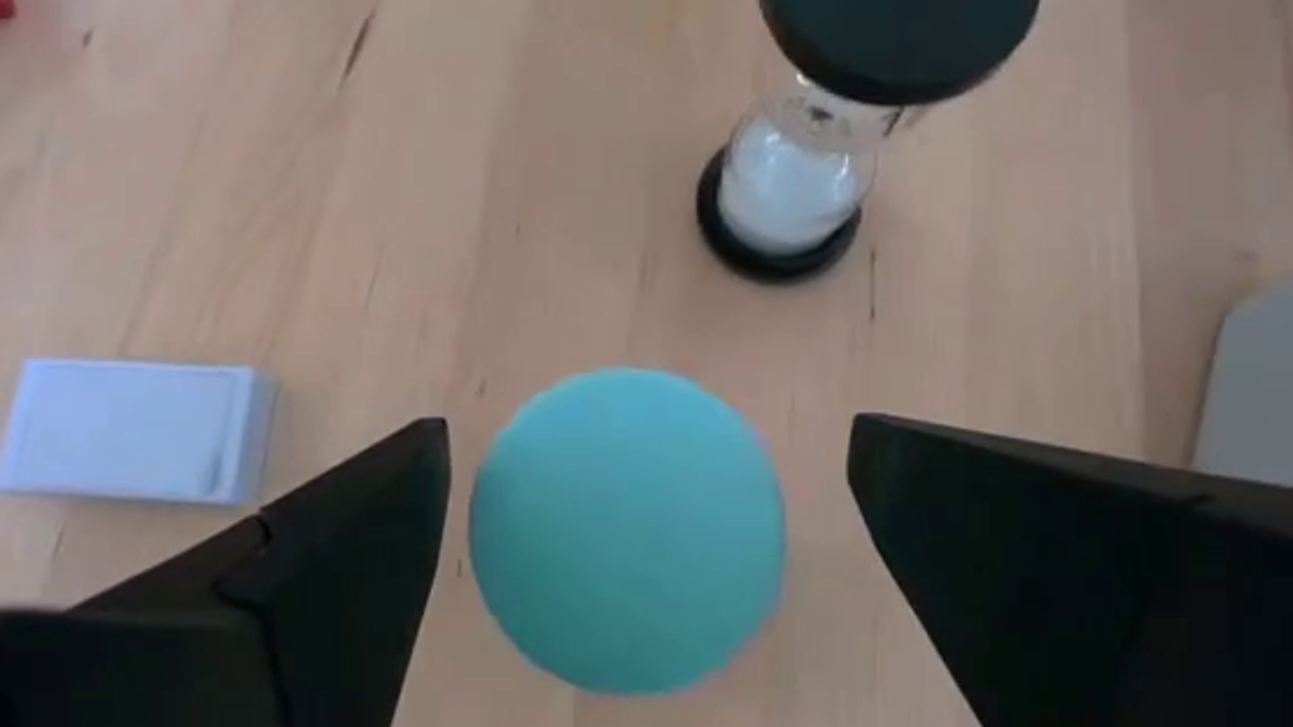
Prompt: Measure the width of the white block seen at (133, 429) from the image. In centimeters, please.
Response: approximately 3.5 centimeters

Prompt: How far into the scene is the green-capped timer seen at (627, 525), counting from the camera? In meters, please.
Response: approximately 0.103 meters

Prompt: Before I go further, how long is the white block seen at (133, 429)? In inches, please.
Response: approximately 2.5 inches

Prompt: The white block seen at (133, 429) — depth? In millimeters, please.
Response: approximately 191 millimeters

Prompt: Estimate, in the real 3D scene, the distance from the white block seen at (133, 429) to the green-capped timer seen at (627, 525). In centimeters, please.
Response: approximately 14.9 centimeters

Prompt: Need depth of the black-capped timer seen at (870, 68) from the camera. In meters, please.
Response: approximately 0.122 meters

